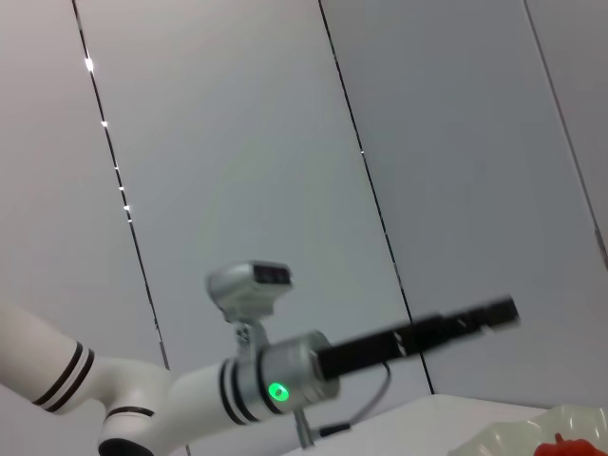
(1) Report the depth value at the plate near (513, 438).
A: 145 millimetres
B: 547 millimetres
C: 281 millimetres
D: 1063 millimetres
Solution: B
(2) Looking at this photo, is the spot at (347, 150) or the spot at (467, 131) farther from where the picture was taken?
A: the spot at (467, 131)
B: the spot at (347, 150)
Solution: B
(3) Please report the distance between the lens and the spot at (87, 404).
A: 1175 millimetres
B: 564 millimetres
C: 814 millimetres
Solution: C
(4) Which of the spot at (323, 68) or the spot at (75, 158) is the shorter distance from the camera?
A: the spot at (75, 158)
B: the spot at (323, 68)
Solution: A
